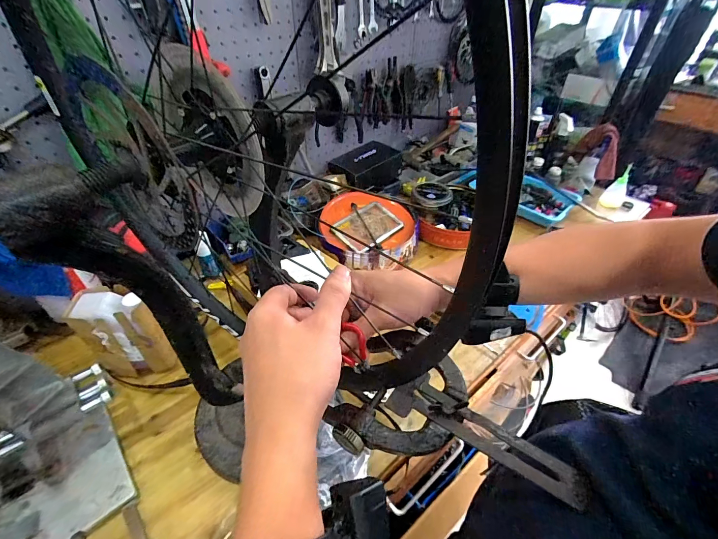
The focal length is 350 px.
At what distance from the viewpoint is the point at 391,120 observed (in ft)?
4.079

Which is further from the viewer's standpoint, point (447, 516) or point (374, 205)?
point (374, 205)

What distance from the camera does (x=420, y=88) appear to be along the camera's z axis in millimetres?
1252

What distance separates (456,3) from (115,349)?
4.204ft

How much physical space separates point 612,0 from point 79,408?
1.898 m

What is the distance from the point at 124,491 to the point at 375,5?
122.4 cm

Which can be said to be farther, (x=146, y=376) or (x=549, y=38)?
(x=549, y=38)

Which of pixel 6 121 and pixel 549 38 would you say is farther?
pixel 549 38

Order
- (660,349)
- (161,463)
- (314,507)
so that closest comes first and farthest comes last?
1. (314,507)
2. (161,463)
3. (660,349)

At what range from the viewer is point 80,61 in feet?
2.075

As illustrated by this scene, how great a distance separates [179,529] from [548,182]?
1464 millimetres

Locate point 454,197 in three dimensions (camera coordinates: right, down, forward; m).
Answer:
(0.311, -0.234, 1.122)

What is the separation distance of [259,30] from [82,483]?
96.3cm

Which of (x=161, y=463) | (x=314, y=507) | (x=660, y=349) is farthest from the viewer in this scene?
(x=660, y=349)

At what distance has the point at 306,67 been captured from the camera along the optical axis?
92.4 centimetres

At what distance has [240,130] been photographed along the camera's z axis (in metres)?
0.300

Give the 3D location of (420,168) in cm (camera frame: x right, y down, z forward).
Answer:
(22.8, -37.6, 128.8)

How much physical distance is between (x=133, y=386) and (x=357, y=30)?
103.2 cm

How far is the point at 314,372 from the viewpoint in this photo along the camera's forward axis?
0.217 m

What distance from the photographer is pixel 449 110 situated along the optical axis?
4.599 feet

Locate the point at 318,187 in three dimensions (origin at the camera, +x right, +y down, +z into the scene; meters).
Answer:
(-0.122, -0.246, 1.040)

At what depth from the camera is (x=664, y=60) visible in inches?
55.62

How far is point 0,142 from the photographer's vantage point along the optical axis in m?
0.600
